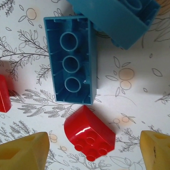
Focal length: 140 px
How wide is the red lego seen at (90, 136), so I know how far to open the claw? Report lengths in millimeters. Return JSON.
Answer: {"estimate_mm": 52}
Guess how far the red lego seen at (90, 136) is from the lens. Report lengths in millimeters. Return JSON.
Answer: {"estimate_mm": 126}
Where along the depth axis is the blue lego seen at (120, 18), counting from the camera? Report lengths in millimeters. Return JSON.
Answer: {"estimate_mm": 72}
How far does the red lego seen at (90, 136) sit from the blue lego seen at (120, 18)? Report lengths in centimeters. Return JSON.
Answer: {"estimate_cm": 10.0}
